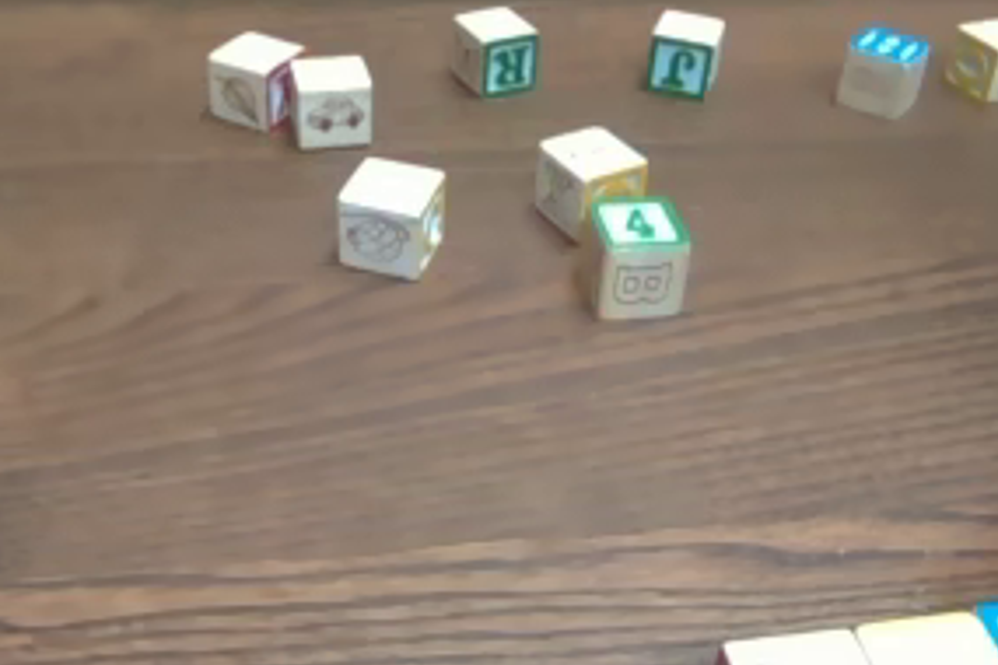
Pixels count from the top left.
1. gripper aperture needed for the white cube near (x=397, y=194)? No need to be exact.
38 millimeters.
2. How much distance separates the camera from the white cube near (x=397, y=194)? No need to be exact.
398 millimeters.
